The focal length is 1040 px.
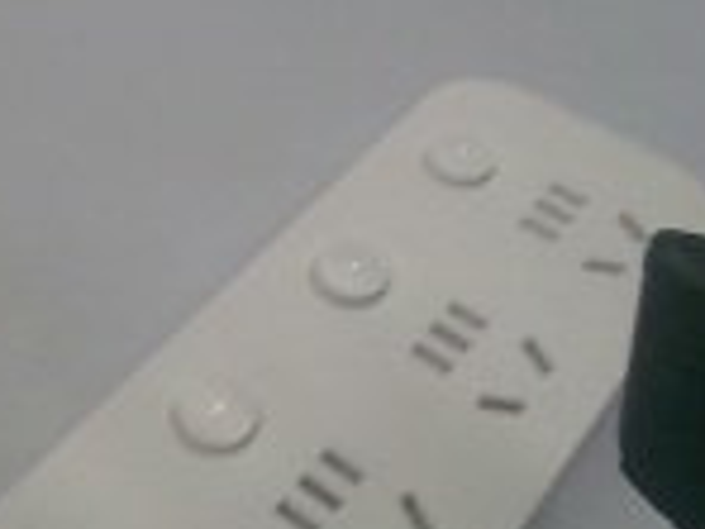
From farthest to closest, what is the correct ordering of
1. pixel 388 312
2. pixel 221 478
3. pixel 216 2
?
pixel 216 2 → pixel 388 312 → pixel 221 478

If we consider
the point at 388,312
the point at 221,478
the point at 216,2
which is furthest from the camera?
the point at 216,2

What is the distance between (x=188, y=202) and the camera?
253 millimetres

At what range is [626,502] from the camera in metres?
0.224

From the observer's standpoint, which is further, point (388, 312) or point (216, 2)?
point (216, 2)

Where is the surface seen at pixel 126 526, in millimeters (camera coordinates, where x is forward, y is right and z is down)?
(164, -36, 42)

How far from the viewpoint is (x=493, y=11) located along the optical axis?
32.3 centimetres

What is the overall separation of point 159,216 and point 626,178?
10.3cm

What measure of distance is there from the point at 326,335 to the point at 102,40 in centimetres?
13.6

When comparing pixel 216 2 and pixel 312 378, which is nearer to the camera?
pixel 312 378

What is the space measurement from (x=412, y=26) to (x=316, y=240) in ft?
0.404

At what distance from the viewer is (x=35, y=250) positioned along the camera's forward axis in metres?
0.235

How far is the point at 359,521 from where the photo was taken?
0.173 meters

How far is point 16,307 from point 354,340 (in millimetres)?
80

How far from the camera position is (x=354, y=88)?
29.0 centimetres

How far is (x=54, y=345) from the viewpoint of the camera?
0.720ft

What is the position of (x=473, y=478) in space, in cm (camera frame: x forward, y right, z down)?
(18.2, 1.9, 3.5)

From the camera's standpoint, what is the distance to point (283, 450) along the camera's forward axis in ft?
0.584

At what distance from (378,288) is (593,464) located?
6.0cm

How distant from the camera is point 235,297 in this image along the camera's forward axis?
198mm

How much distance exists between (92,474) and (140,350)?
0.057 metres

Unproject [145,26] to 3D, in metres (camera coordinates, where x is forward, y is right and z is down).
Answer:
(0.294, -0.060, -0.069)
